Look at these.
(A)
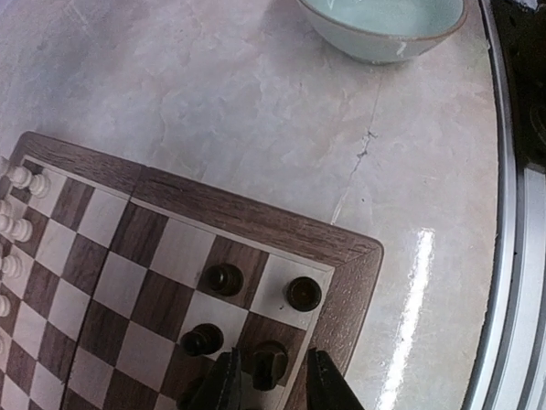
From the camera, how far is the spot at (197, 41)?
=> 244 mm
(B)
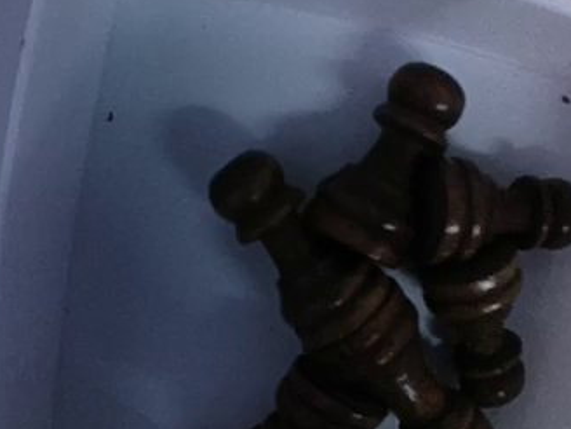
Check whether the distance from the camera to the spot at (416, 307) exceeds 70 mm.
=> yes
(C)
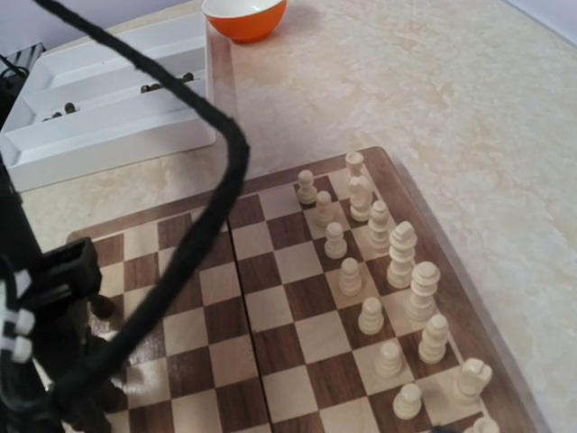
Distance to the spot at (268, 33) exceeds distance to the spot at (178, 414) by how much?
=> 329 mm
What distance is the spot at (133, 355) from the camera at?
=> 298 mm
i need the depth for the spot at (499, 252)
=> 334 mm
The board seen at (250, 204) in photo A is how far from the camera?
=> 169 mm
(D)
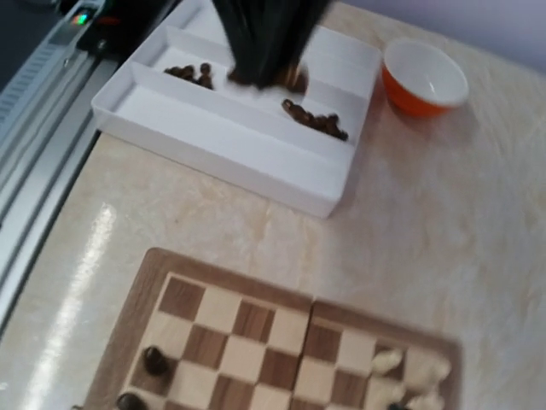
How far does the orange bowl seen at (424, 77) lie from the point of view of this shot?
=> 557 mm
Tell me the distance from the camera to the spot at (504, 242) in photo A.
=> 171 mm
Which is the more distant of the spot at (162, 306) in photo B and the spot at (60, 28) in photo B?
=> the spot at (162, 306) in photo B
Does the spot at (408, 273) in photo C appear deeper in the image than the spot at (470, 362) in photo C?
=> yes
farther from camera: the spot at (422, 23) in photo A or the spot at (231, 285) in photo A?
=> the spot at (422, 23) in photo A
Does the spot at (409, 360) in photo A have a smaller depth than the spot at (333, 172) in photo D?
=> yes
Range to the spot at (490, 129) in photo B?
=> 92 mm
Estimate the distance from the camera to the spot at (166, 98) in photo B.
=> 87 mm
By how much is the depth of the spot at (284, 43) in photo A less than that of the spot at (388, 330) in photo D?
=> 124 mm
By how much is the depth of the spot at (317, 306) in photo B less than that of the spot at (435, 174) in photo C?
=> 316 mm
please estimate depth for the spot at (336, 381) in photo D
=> 325 mm
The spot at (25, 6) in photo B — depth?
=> 83 mm
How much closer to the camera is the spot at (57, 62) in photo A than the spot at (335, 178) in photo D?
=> 195 mm
